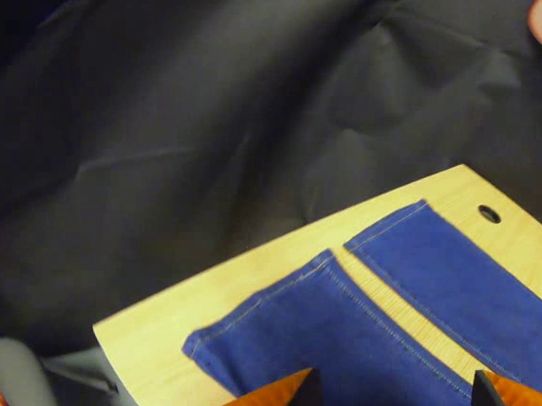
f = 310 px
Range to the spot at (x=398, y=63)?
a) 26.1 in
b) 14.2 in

a

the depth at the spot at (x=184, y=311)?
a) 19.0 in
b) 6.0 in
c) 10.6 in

c

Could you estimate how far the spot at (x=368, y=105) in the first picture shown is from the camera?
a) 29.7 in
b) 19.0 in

a

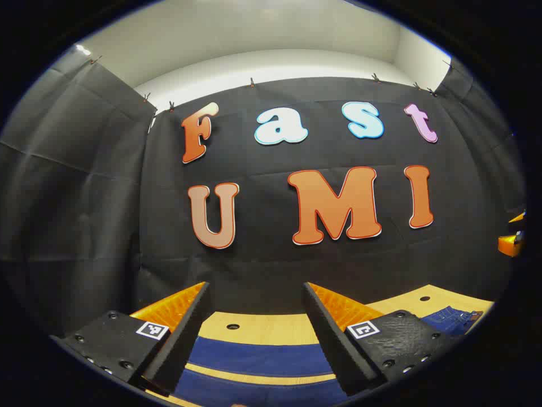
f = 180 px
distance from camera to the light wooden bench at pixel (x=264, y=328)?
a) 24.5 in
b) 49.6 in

a

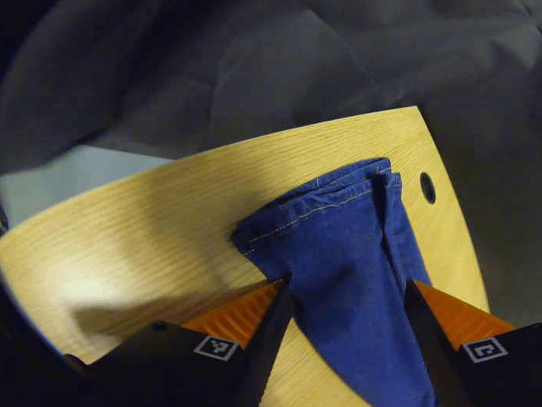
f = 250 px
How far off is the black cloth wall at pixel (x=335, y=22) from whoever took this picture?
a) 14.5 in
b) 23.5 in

a

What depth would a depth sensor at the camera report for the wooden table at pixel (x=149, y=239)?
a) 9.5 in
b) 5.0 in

b

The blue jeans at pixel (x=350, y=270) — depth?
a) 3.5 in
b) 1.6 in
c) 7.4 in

c

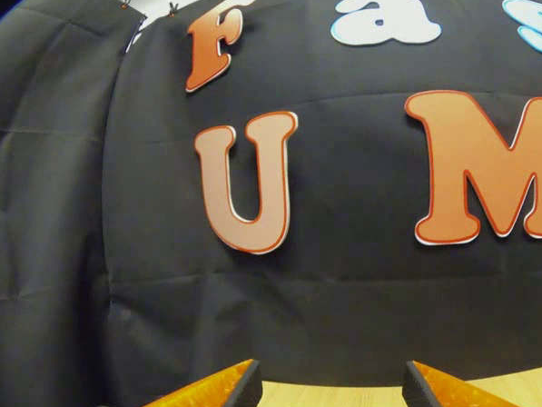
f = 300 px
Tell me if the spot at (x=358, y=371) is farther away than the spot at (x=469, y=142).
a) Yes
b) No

a

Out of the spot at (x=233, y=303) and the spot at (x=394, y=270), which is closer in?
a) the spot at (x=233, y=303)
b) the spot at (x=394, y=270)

b

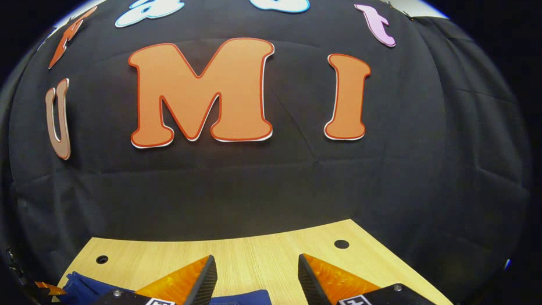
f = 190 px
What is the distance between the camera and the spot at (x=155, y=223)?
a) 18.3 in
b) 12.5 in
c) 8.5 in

a

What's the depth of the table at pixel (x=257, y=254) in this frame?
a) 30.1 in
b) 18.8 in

b

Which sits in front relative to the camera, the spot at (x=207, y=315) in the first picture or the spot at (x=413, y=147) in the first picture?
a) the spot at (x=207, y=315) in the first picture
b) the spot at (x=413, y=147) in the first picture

a

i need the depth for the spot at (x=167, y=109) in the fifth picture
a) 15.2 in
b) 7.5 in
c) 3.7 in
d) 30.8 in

a

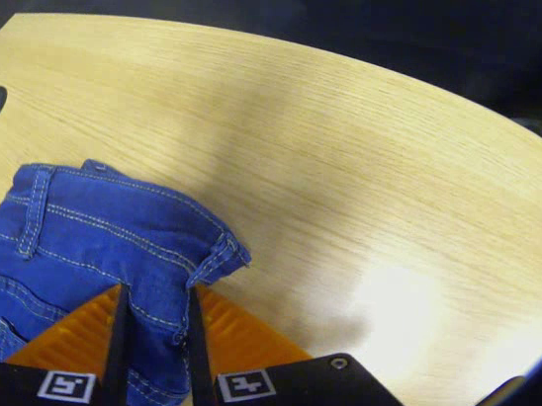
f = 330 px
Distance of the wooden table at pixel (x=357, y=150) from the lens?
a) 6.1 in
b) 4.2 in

a

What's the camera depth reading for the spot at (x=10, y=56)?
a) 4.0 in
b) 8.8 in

b

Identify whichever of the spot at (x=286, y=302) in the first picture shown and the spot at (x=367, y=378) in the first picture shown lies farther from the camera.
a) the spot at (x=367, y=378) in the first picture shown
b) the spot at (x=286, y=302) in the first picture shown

b

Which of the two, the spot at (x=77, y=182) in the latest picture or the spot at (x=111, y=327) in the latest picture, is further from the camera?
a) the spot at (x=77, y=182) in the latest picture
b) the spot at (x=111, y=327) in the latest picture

a

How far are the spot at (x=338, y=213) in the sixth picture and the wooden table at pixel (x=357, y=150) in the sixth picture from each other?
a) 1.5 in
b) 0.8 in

a

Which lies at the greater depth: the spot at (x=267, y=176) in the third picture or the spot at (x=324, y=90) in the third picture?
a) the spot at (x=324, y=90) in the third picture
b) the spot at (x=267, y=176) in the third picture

a

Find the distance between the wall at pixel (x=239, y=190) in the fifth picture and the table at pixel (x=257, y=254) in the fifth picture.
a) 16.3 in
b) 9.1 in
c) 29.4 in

b

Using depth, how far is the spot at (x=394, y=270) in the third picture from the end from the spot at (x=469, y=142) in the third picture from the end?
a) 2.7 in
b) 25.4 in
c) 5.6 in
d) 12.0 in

d

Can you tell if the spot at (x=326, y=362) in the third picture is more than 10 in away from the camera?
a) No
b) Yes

a

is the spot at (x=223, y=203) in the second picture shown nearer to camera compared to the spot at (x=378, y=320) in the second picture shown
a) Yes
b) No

b

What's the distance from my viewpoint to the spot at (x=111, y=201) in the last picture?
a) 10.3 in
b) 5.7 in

b

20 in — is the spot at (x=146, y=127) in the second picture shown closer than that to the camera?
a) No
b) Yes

a

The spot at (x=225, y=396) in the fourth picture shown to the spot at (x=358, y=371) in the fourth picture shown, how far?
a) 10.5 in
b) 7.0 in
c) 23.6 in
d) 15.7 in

c

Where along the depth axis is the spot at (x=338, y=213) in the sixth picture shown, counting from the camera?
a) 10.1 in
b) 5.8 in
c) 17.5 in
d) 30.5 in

b

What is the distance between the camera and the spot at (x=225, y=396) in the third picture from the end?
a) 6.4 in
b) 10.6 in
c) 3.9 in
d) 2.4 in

c

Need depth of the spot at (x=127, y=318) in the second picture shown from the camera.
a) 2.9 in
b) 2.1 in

b

